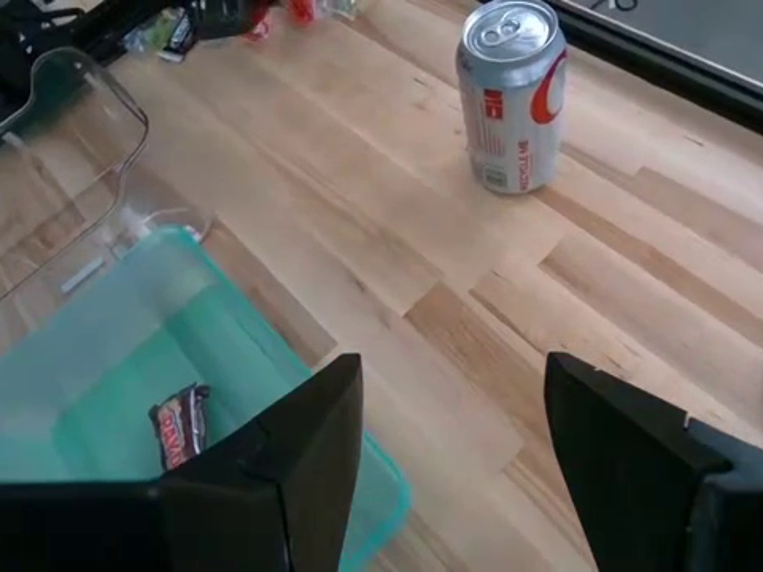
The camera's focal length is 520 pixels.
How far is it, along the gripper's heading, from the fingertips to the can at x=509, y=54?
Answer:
Approx. 21.7 centimetres
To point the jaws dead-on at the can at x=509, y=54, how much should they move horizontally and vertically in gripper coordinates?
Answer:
Right: 4.3 centimetres and up: 7.6 centimetres
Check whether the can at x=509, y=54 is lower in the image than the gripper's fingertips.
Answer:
No
